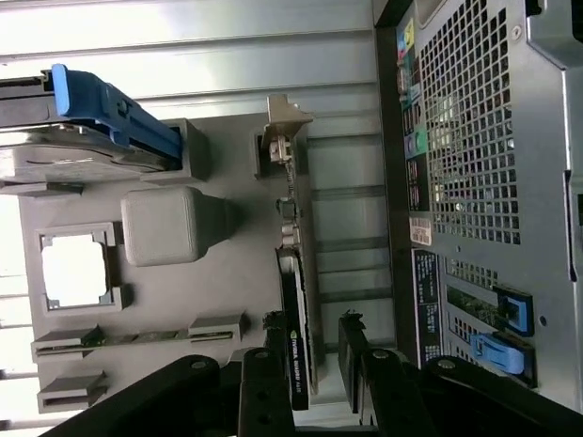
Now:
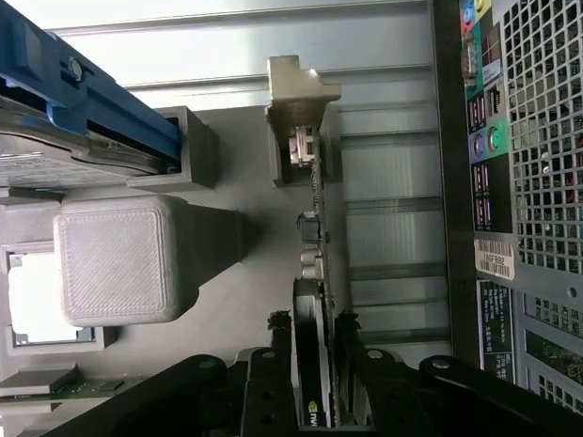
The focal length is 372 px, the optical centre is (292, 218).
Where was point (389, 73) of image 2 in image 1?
[344, 88]
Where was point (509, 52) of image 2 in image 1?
[424, 78]
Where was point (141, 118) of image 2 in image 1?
[157, 131]
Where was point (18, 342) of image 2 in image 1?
[51, 307]
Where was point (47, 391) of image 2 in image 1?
[78, 343]
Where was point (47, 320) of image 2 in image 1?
[75, 288]
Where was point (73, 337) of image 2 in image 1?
[96, 301]
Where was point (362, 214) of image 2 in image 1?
[324, 200]
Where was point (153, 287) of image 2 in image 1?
[183, 240]
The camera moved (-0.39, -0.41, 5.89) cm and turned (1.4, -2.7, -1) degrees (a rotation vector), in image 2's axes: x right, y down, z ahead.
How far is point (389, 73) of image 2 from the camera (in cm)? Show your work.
Same point in image 1: (344, 88)
Lens distortion: small
Without the rotation = (344, 88) rotated by (-1.4, 2.7, 1) degrees = (364, 98)
Shift in x = 364 − 389 = -25 px
Pixels from centre = 364 − 292 = 72 px
Depth = (focal length × move right − pixels from centre × move ahead) / shift = (372 × (-0.39) − 72 × 5.89) / (-25) = (-145.08 − 424.08) / (-25) = -569.16 / (-25) = 22.8 cm
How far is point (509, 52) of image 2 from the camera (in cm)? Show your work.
Same point in image 1: (424, 78)
Lens distortion: small
Without the rotation = (424, 78) rotated by (-1.4, 2.7, 1) degrees = (445, 88)
Shift in x = 445 − 509 = -64 px
Pixels from centre = 445 − 292 = 153 px
Depth = (focal length × move right − pixels from centre × move ahead) / shift = (372 × (-0.39) − 153 × 5.89) / (-64) = (-145.08 − 901.17) / (-64) = -1046.25 / (-64) = 16.3 cm
